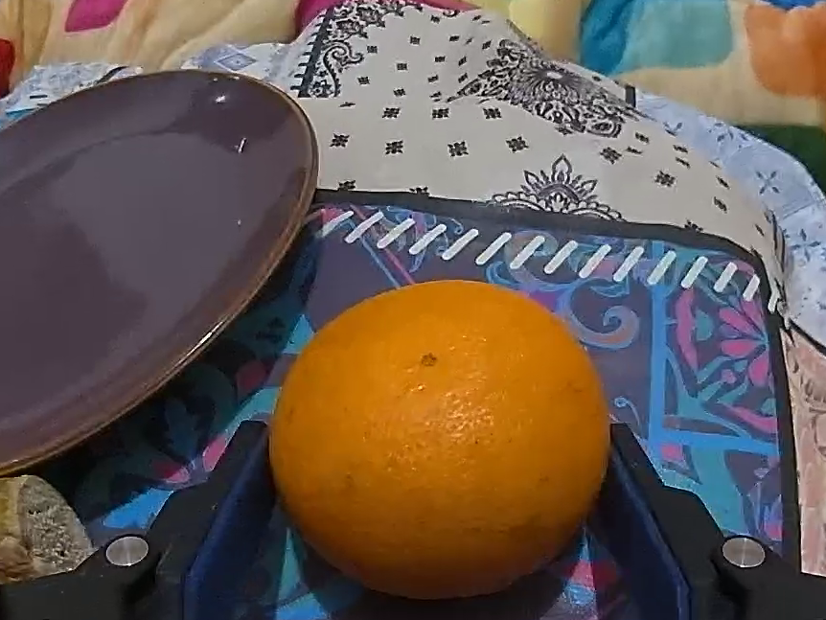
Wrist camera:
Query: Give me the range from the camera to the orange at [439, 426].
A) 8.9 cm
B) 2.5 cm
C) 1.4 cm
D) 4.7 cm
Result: A
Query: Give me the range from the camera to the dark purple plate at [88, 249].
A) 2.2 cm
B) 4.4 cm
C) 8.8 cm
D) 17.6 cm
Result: D
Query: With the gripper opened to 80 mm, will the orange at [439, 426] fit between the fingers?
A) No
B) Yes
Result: B
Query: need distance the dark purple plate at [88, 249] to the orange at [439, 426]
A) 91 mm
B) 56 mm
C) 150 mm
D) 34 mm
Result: C
